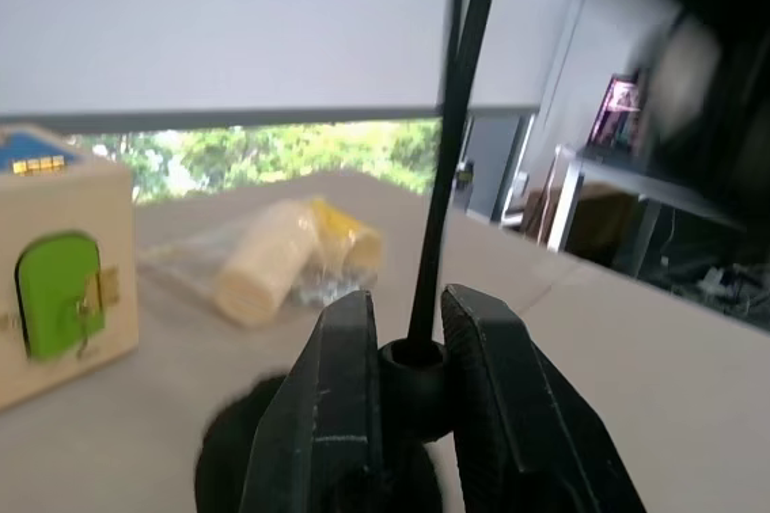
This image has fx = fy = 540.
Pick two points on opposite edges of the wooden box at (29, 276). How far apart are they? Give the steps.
Real size ~ 15.0 cm
Endpoints: (29, 128), (29, 396)
Size in pixels = 396 - 128 = 268 px
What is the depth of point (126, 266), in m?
0.302
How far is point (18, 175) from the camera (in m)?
0.251
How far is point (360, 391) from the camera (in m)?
0.068
